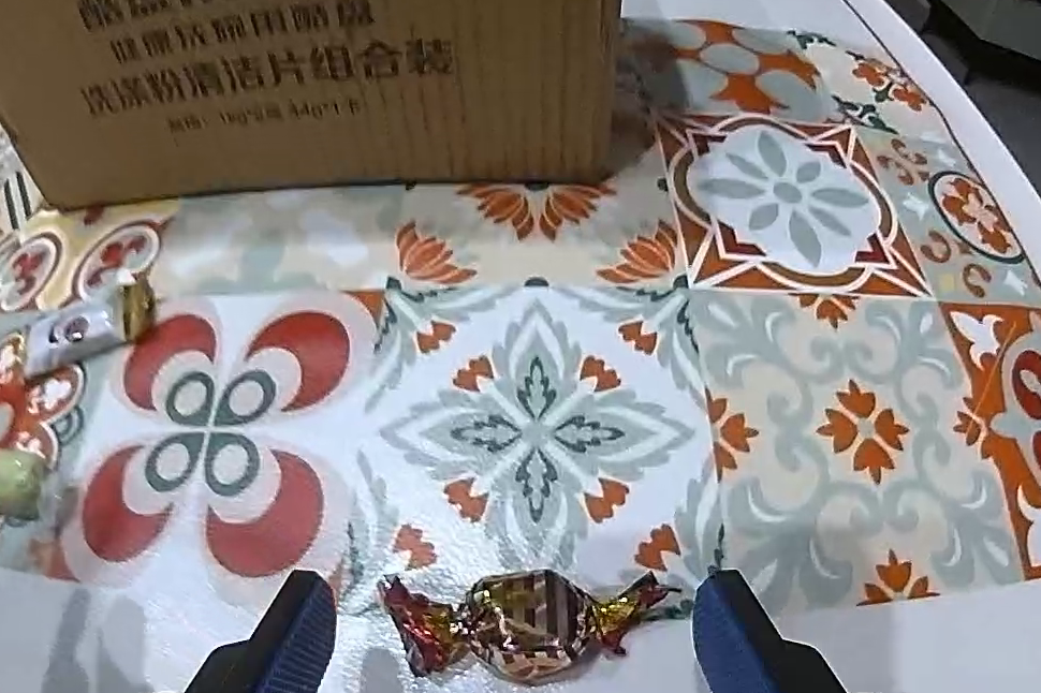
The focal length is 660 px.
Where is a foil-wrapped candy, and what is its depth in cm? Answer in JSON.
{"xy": [531, 628], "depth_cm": 12.6}
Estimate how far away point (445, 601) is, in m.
0.146
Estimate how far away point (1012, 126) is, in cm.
147.4
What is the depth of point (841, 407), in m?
0.169
